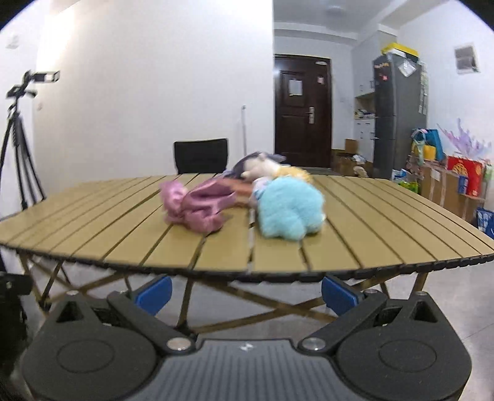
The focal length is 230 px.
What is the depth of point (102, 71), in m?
1.520
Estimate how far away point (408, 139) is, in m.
2.075
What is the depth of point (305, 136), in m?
3.818
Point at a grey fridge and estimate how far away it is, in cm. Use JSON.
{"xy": [397, 96], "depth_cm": 191.2}
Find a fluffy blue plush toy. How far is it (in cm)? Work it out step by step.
Location: (290, 212)
Edges: (257, 214), (323, 202)
Span in pixels = √((323 - 257)² + (214 - 202)²) = 67 px
Physical span ≈ 8.6 cm
Distance = focal length × physical span / span in pixels = 230 × 8.6 / 67 = 29.5 cm
